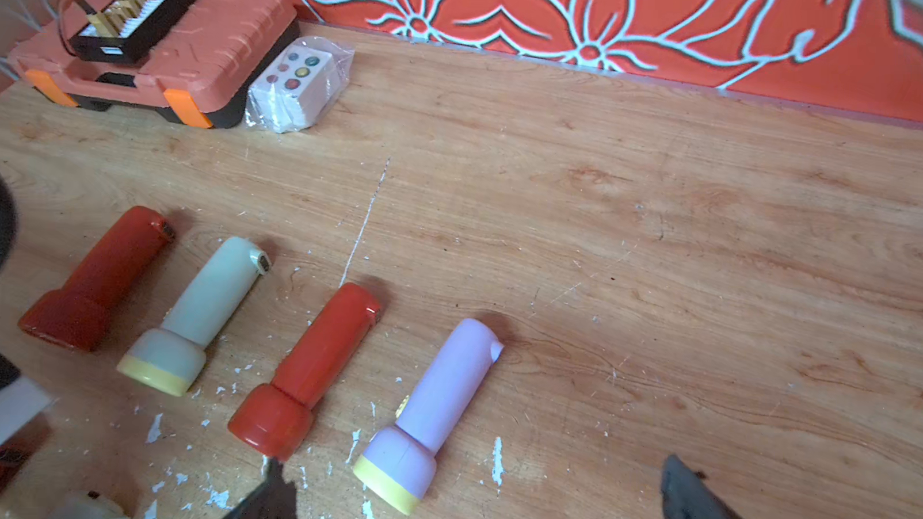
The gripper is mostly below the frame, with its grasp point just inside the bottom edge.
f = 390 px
- How much approach distance remains between the fingertips and the matte lilac flashlight at (394, 466) (centimeters)?
- 9.4 centimeters.
- Compute the distance along the gripper's forward axis from the finger tips to the red flashlight at (271, 421). Give it in centimeters.
- 12.1 centimeters.
- how far left or right do the fingers have to go to be in line with the red flashlight at (271, 421)
Give it in centimeters.
- Left: 13.4 centimeters.
- Need to know: does aligning with the matte lilac flashlight at (394, 466) require a leftward move of the jaws? Reply YES or NO.
- YES.
